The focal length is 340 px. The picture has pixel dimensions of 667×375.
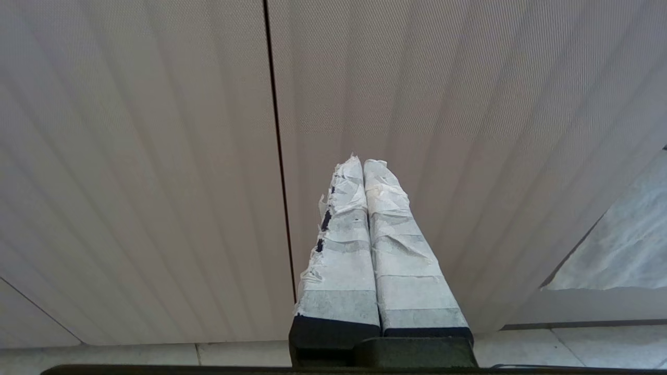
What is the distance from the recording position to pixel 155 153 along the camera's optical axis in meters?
0.307

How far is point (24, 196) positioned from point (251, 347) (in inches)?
19.49

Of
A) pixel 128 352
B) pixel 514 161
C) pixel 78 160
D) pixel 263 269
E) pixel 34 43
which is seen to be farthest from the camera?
pixel 128 352

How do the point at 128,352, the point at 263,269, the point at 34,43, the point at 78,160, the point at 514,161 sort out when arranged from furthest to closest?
the point at 128,352 > the point at 263,269 > the point at 514,161 > the point at 78,160 > the point at 34,43

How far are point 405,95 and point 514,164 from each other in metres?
0.158

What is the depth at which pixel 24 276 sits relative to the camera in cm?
43.3

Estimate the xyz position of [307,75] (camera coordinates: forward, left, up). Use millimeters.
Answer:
(267, 22, 93)

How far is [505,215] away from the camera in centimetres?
41.8

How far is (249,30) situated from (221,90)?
0.054 m

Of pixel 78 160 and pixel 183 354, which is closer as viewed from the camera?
pixel 78 160

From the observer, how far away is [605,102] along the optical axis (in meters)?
0.312

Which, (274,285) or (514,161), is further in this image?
(274,285)

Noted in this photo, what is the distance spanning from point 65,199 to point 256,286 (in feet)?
0.828

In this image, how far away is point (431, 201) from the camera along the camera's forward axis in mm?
387

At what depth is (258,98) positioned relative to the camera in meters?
0.278

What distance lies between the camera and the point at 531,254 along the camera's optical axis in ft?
1.603

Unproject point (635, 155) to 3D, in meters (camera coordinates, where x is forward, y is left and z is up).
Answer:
(0.365, -0.327, 0.040)

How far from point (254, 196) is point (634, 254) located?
58.5cm

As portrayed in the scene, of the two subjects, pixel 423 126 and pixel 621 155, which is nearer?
pixel 423 126

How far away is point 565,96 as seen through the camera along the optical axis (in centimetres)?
30.3

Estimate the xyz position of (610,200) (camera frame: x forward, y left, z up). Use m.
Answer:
(0.417, -0.343, -0.010)

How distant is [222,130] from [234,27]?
0.090 meters

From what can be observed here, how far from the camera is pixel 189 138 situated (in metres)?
0.298
